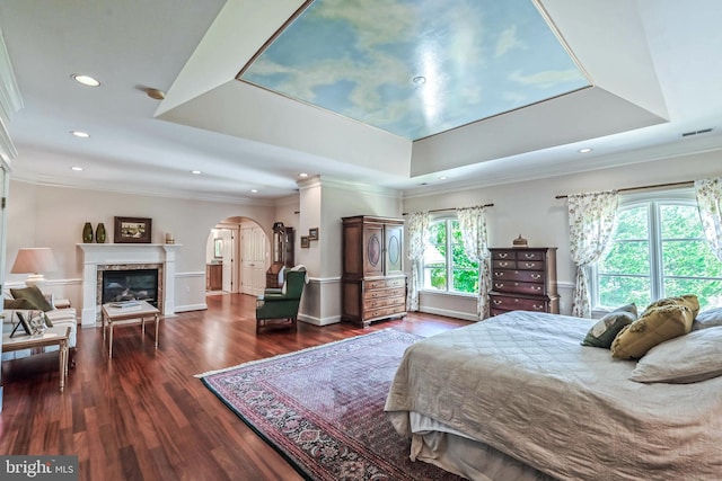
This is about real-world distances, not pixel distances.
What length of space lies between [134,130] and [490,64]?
147 inches

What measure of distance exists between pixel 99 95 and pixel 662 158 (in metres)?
6.21

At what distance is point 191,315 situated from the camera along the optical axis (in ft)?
21.5

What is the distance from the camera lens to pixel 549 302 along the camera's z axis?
181 inches

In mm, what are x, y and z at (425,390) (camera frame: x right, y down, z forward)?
(411, 950, 2061)

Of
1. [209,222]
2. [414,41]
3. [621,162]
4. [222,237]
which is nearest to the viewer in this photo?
[414,41]

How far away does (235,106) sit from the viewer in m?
3.49

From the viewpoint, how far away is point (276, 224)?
24.5 ft

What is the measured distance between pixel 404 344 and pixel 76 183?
6426 millimetres

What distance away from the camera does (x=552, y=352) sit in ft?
6.70

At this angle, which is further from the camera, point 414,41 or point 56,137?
point 56,137

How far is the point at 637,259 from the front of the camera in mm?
4395

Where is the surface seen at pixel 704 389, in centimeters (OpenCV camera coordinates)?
(144, 63, 137)

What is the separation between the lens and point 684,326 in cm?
179

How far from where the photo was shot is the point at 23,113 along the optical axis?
9.98 ft

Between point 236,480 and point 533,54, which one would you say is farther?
point 533,54

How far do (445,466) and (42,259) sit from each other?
5.94 metres

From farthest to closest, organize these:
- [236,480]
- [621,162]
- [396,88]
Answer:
[621,162] → [396,88] → [236,480]

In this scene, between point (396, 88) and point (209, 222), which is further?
point (209, 222)

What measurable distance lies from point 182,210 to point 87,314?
2.56 m

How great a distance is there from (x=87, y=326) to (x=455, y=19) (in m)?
7.20

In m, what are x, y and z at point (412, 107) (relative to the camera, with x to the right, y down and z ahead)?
(0.63, -1.63, 3.98)

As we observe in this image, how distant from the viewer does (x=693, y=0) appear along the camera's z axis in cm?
194
